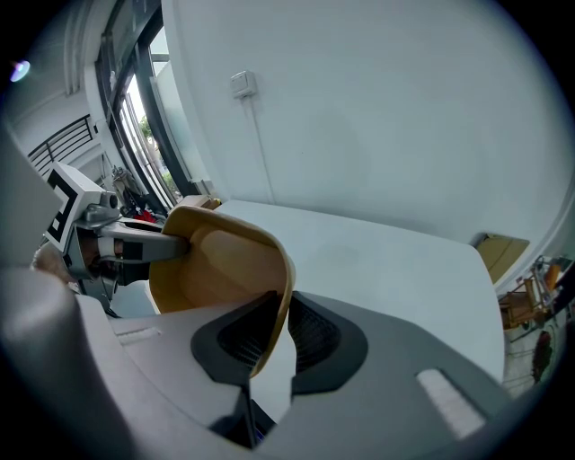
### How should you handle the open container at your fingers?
Grip its thin wall gently but firmly and keep it steady so it doesn't slip or bend.

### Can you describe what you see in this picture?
A tan, open container is at my black-tipped gripper fingers, with another gripper device at its left side, above a white table against a pale wall near a window.

### the depth at the container seen at column 216, row 266? No need to be exact.
14 centimetres.

### Give me the direct distance from the spot at column 394, row 257 to the container seen at column 216, row 266. No need to be exact.
41 centimetres.

### Estimate the distance between the camera and the spot at column 245, row 247. No need to be exact.
14 centimetres.

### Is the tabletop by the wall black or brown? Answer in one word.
White

### Depth-wise, which is further back, the spot at column 394, row 257 or the spot at column 272, row 223?
The spot at column 272, row 223.

